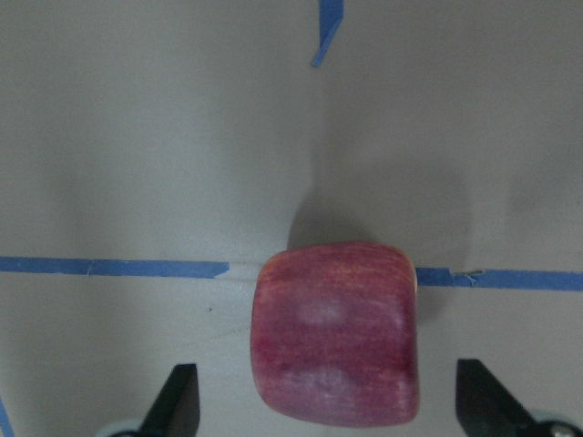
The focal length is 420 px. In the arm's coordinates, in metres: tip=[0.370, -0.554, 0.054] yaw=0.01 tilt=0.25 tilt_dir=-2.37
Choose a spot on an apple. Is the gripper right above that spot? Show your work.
Apple: pixel (334, 337)
Going straight down, the gripper lands at: (324, 370)
Error right in the picture ≈ 0.004 m
Error up in the picture ≈ 0.018 m
Picture right, in the arm's axes = (cos(yaw), sin(yaw)) = (cos(0.01), sin(0.01)) = (1.000, 0.010)
Picture up, in the arm's axes = (-sin(yaw), cos(yaw)) = (-0.010, 1.000)
Move = error right × picture right + error up × picture up = 0.004 × (1.000, 0.010) + 0.018 × (-0.010, 1.000) = (0.004, 0.018) m
Goal = tip + move = (0.370, -0.554) + (0.004, 0.018) = (0.374, -0.536) m
Distance to move = √(0.004² + 0.018²) = 0.018 m
Lined up (within 0.02 m)? 0.018 < 0.02, so yes
